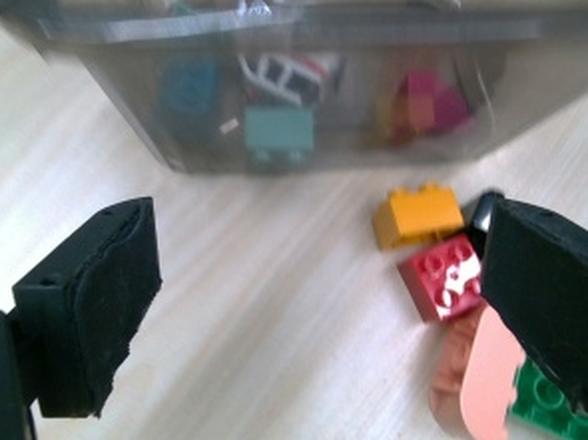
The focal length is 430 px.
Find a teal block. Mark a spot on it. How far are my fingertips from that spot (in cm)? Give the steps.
Where the fingertips would meet: pixel (321, 229), depth ≈ 11.4 cm
Teal block: pixel (278, 126), depth ≈ 17.5 cm
Ahead = object depth − fingertip depth = 17.5 − 11.4 = 6.1 cm
Right of the fingertips ≈ -1.2 cm
Down from the fingertips ≈ -3.8 cm
Straight-line distance = √(ahead² + right² + down²) = √(6.1² + (-1.2)² + (-3.8)²) = 7.3 cm
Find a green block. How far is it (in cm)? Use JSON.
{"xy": [541, 405], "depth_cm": 18.2}
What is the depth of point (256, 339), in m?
0.204
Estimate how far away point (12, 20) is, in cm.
10.3
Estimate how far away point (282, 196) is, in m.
0.230
